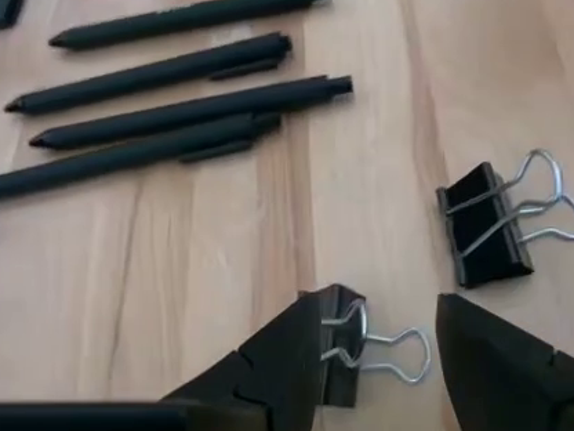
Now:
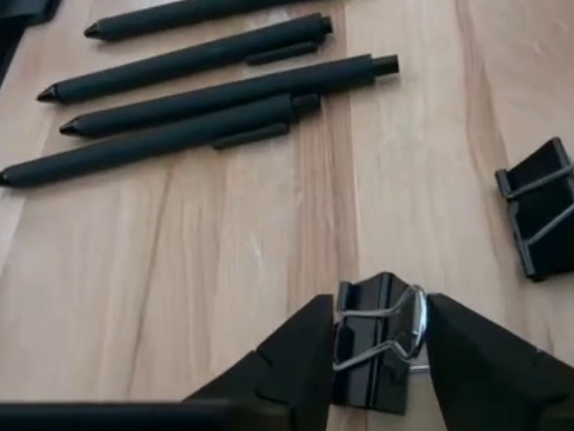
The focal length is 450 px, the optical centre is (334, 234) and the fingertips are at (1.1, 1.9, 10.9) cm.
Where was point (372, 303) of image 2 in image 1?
[325, 312]
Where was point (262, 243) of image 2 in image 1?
[228, 254]
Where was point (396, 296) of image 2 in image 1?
[346, 306]
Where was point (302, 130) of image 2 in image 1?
[264, 146]
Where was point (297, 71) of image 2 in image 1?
[257, 90]
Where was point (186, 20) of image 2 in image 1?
[152, 31]
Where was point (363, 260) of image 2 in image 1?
[320, 271]
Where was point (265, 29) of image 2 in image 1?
[227, 47]
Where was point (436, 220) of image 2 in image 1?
[385, 233]
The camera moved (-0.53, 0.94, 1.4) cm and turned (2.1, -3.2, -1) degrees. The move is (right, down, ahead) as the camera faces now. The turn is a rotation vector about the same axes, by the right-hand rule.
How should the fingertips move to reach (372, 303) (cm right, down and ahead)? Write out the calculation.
Match in image 1: (325, 312)
Lens distortion: small
Without the rotation = (325, 312) rotated by (-2.1, 3.2, 1) degrees = (349, 329)
Shift in y = 329 - 303 = 26 px
Pixels from centre = 329 - 234 = 95 px
Depth = (focal length · move down - pixels from centre · move ahead) / shift = (450 · 0.94 - 95 · 1.4) / 26 = (423 - 133) / 26 = 290 / 26 = 11.2 cm
Right of the camera = (x - centre x) · depth / focal length = (372 - 334) · 11.2 / 450 = 0.9 cm
Down from the camera = (y - centre y) · depth / focal length = (303 - 234) · 11.2 / 450 = 1.7 cm
Offset = (right, down, depth) - fingertips = (0.9, 1.7, 11.2) - (1.1, 1.9, 10.9) = (-0.2, -0.2, 0.3) cm
Between the fingers? yes
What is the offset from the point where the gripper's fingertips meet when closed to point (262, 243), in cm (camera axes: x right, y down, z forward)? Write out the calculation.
Match in image 1: (228, 254)
Lens distortion: small
Without the rotation = (228, 254) rotated by (-2.1, 3.2, 1) degrees = (254, 269)
Shift in y = 269 - 243 = 26 px
Pixels from centre = 269 - 234 = 35 px
Depth = (focal length · move down - pixels from centre · move ahead) / shift = (450 · 0.94 - 35 · 1.4) / 26 = (423 - 49) / 26 = 374 / 26 = 14.4 cm
Right of the camera = (x - centre x) · depth / focal length = (262 - 334) · 14.4 / 450 = -2.3 cm
Down from the camera = (y - centre y) · depth / focal length = (243 - 234) · 14.4 / 450 = 0.3 cm
Offset = (right, down, depth) - fingertips = (-2.3, 0.3, 14.4) - (1.1, 1.9, 10.9) = (-3.4, -1.6, 3.5) cm
Between the fingers? no
